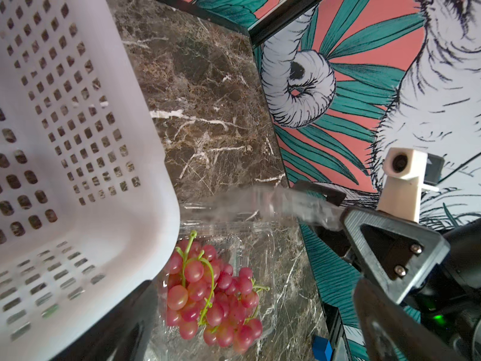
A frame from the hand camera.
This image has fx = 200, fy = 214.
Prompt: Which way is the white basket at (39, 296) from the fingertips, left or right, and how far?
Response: 5 inches to the left

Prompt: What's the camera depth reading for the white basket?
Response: 4 inches

